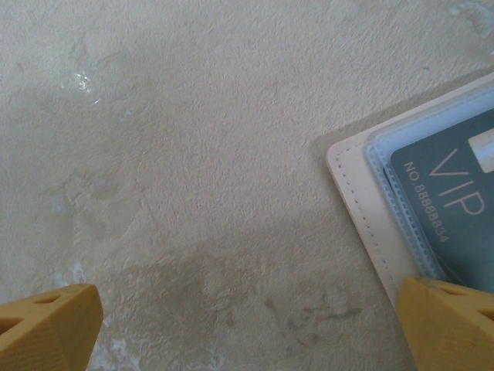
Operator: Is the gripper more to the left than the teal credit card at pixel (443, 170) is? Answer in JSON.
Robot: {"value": true}
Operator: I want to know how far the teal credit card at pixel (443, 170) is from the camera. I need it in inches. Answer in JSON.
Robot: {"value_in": 3.5}
